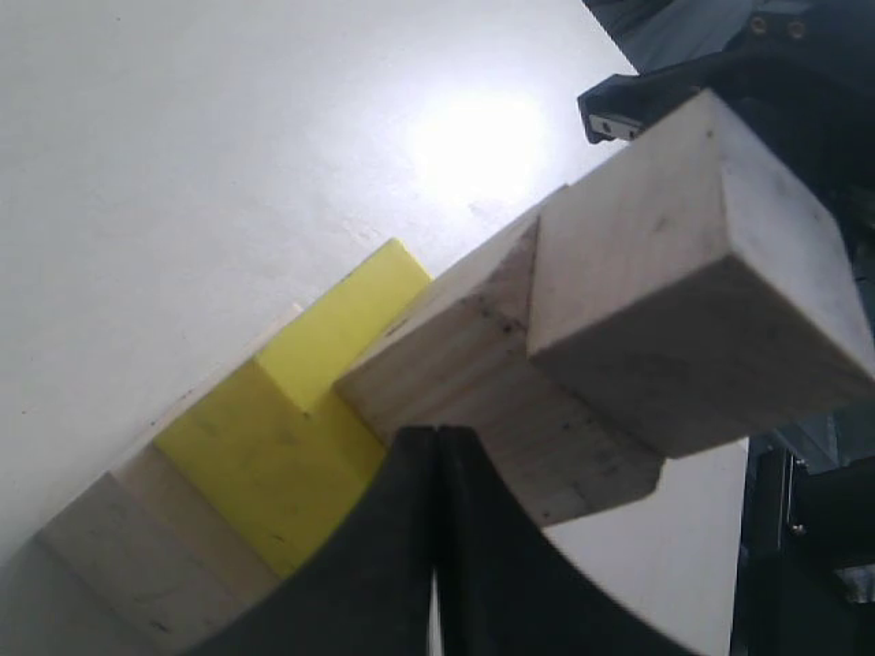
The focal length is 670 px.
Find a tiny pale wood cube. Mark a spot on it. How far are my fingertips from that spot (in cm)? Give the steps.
Where the fingertips would meet: at (444, 477), depth ~ 12.0 cm
Tiny pale wood cube: at (697, 310), depth ~ 9.4 cm
Ahead = object depth - fingertip depth = 9.4 - 12.0 = -2.6 cm
Right of the fingertips ~ 3.5 cm
Down from the fingertips ~ -3.0 cm
Total distance = sqrt(ahead**2 + right**2 + down**2) = sqrt((-2.6)**2 + 3.5**2 + (-3.0)**2) = 5.3 cm
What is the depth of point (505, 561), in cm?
7.6
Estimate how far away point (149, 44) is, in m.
0.341
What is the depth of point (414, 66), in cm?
49.4
